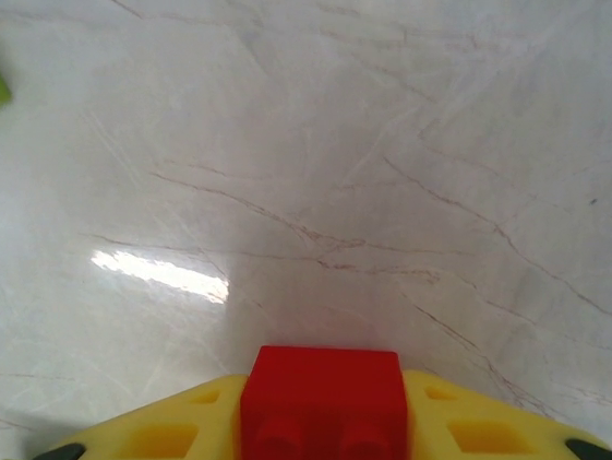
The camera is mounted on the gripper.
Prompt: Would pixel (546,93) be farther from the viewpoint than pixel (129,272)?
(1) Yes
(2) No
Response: 2

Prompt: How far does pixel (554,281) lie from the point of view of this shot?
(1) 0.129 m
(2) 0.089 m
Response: 2

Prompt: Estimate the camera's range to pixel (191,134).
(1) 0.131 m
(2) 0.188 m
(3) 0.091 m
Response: 3

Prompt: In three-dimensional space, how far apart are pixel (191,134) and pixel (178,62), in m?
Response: 0.014 m

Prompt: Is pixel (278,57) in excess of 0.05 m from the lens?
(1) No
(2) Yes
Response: 2

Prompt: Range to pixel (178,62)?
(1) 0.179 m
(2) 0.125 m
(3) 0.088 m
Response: 3

